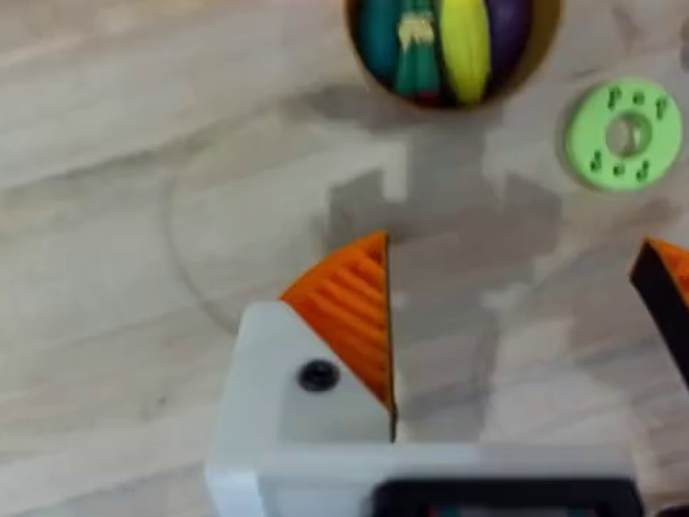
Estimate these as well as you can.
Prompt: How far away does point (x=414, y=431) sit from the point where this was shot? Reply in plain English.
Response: Point (x=414, y=431) sits about 44.9cm away.

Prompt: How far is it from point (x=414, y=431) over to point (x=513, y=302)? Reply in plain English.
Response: It's about 14.1cm.

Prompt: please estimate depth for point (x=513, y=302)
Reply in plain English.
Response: Approximately 44.0cm.

